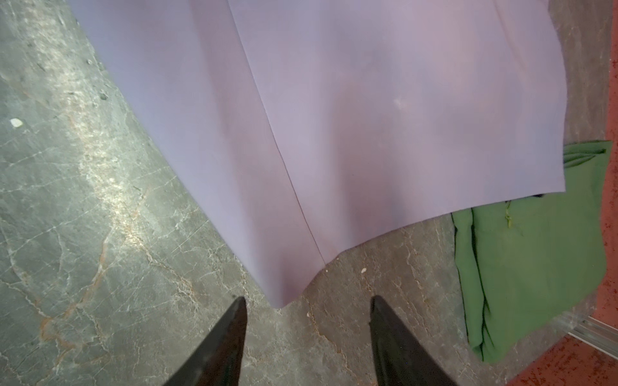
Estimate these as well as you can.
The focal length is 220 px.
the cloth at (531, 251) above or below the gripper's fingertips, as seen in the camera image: above
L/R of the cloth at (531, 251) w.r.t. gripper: right
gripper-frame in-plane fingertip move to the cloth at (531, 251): 25.6 cm to the right, 8.2 cm down
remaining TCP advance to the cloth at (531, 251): 13.1 cm
